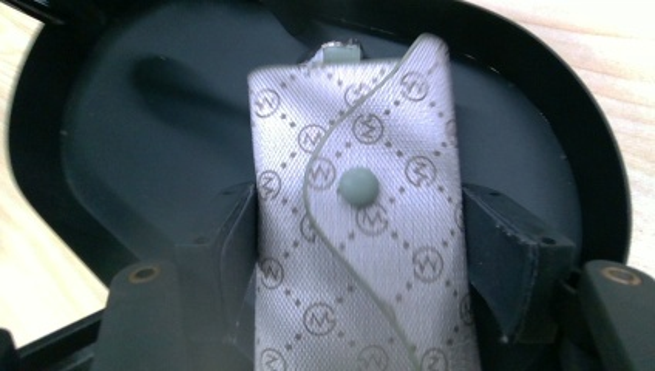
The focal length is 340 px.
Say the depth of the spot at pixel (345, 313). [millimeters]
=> 86 millimeters
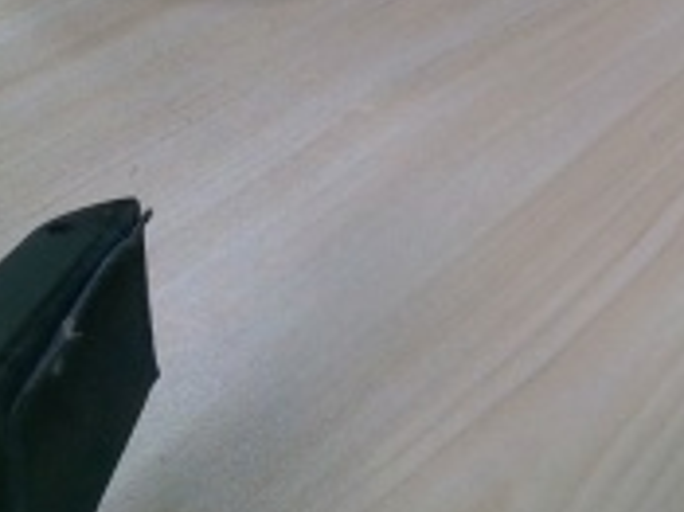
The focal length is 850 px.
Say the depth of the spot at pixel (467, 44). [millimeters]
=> 198 millimeters
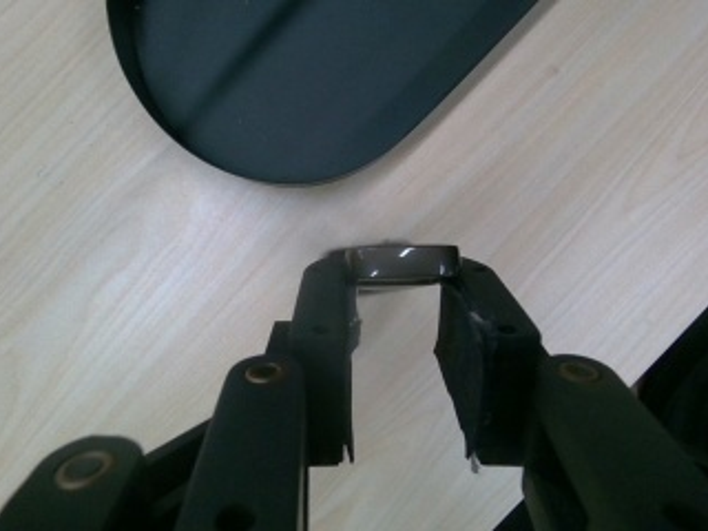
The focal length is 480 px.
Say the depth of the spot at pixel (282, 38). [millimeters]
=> 231 millimeters
